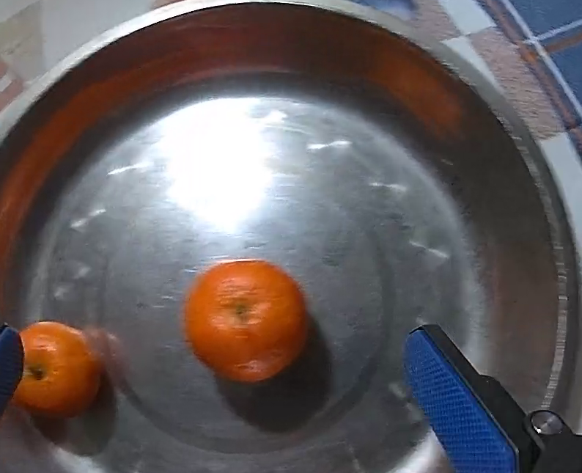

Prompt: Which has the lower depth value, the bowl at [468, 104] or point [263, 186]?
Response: the bowl at [468, 104]

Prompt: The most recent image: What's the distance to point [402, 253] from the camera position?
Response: 7 in

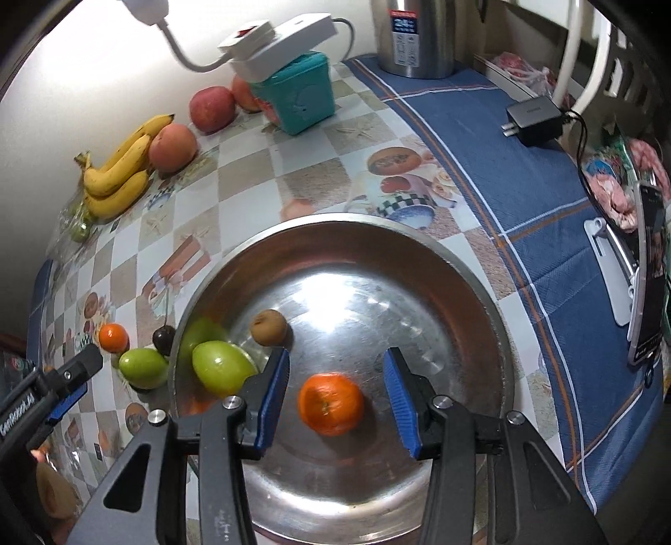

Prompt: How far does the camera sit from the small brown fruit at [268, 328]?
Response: 7 in

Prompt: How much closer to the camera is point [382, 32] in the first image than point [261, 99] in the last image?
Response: 3 in

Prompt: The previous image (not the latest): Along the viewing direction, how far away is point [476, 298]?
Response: 6 in

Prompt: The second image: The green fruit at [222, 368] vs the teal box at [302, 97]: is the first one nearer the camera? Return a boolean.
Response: true

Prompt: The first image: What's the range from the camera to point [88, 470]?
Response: 6 in

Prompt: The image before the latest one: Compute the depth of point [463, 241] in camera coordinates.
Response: 6 in

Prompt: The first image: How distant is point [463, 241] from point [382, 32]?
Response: 3 in

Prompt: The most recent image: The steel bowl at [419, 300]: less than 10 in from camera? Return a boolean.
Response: true

